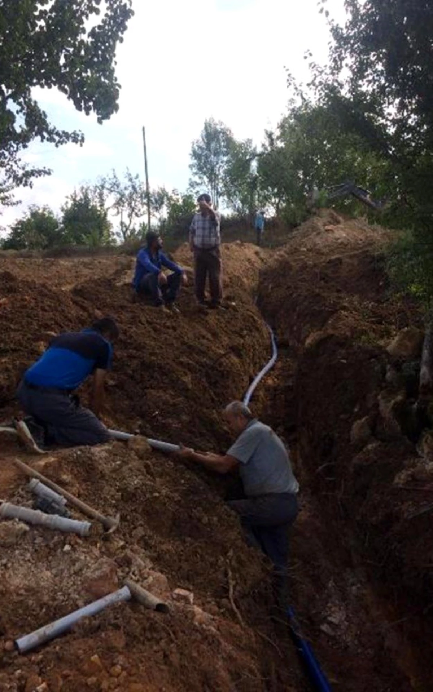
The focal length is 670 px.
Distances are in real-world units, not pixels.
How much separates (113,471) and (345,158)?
5425 mm

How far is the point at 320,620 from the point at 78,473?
261 cm

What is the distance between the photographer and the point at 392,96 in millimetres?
7059

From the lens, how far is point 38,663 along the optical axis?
3578 mm

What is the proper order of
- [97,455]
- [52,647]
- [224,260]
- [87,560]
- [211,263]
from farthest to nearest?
[224,260], [211,263], [97,455], [87,560], [52,647]

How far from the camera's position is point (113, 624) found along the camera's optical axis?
3.98 metres

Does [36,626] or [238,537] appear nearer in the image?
[36,626]

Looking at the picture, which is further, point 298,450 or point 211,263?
point 211,263

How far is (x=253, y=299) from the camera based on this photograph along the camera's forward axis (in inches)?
609

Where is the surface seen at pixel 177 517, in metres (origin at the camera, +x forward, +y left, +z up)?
(5.79, 0.34, -1.49)

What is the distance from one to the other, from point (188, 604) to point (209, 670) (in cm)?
56

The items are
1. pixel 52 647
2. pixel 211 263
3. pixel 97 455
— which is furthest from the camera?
pixel 211 263

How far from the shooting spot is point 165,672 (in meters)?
3.84

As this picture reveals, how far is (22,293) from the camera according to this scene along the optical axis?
9992 millimetres

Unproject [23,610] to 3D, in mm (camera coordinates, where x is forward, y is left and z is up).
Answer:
(4000, 1149, -1579)

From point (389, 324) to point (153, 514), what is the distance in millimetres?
5597

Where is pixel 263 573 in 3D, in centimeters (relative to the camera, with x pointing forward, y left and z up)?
(591, -42, -201)

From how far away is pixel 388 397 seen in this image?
297 inches

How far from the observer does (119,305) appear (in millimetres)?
10641

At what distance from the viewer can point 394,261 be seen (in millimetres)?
7254

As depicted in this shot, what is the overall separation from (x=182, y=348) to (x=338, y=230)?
1358cm

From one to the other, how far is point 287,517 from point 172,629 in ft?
8.20

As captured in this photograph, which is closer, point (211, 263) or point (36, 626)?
point (36, 626)
